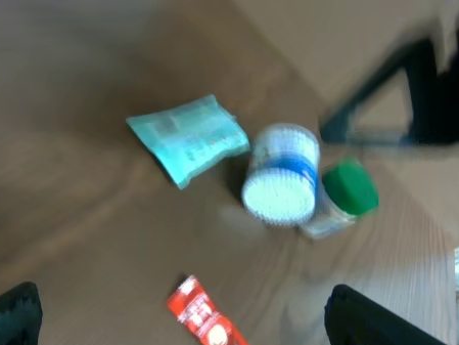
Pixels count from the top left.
**Question:** Estimate the gripper-frame move that brings the fingertips to the red packet near (190, 305). Report lengths in inches.
**Answer:** right: 0.2 inches / down: 5.8 inches / forward: 5.5 inches

**Question:** Is the pale green packet near (193, 134) inside 5 inches of the manipulator's finger tips?
**Answer:** no

